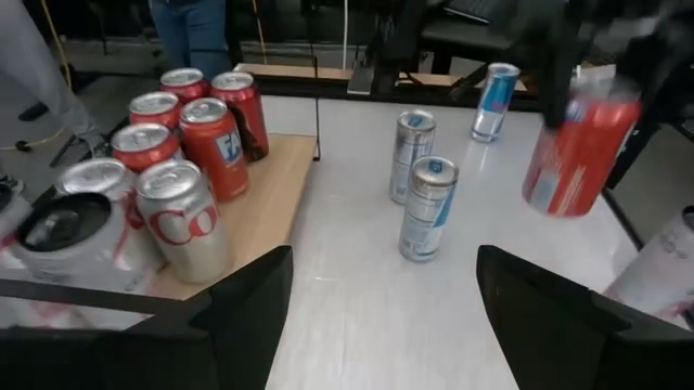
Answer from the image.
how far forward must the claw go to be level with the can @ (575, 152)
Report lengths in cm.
18.6cm along the approach axis.
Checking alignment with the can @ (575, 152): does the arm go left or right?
From what I can see, right.
